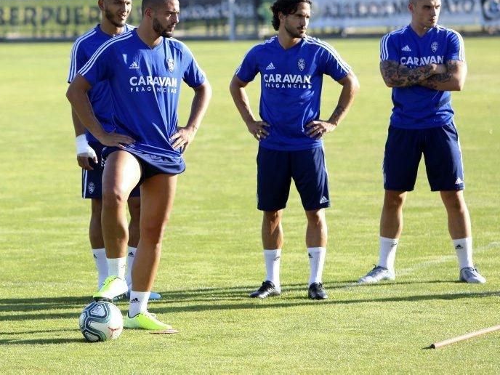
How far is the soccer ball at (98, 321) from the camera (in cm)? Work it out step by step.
Opposite edges: (78, 321), (123, 321)
True size: about 26.5 cm
Size in the image = 123 - 78 = 45 px
Focal length: about 2280 px
Depth = focal length * true size / size in the image = 2280 * 26.5 / 45 = 1342.7 cm
